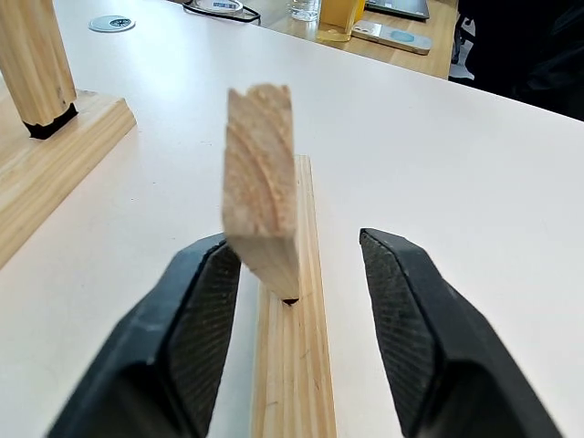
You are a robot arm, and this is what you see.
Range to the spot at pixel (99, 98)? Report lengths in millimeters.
~240 mm
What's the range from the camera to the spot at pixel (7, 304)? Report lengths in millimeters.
~150 mm
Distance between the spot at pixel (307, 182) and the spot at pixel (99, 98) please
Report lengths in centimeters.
~19.7 cm
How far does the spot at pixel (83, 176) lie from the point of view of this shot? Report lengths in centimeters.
~21.4 cm
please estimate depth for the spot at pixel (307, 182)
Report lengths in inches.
~8.5 in
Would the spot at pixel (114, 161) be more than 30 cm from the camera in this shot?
Nope
